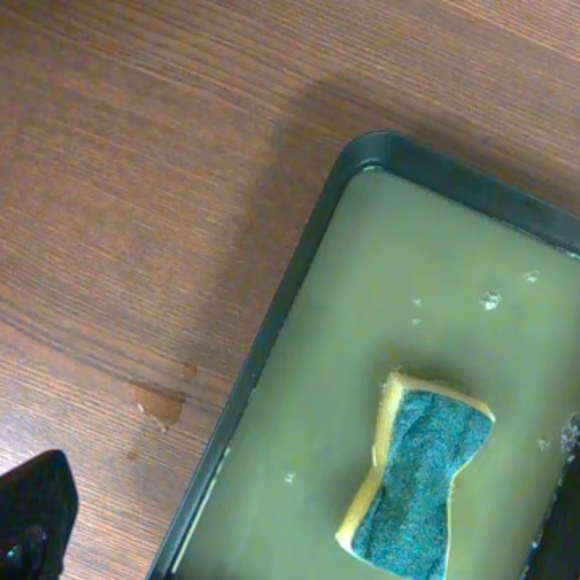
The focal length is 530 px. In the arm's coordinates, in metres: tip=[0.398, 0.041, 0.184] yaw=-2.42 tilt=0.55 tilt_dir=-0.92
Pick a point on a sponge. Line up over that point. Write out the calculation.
Sponge: at (434, 432)
Going straight down, the gripper lands at: (320, 385)
Gap right in the picture ≈ 0.055 m
Gap up in the picture ≈ -0.021 m
Picture right, in the arm's axes = (cos(yaw), sin(yaw)) = (cos(-2.42), sin(-2.42)) = (-0.751, -0.661)
Picture up, in the arm's axes = (-sin(yaw), cos(yaw)) = (0.661, -0.751)
Move = gap right × picture right + gap up × picture up = 0.055 × (-0.751, -0.661) + (-0.021) × (0.661, -0.751) = (-0.055, -0.021) m
New position = tip + move = (0.398, 0.041) + (-0.055, -0.021) = (0.343, 0.020) m
Length of the move = √((-0.055)² + (-0.021)²) = 0.059 m
Lined up before moving (within 0.02 m)? 0.059 ≥ 0.02, so no
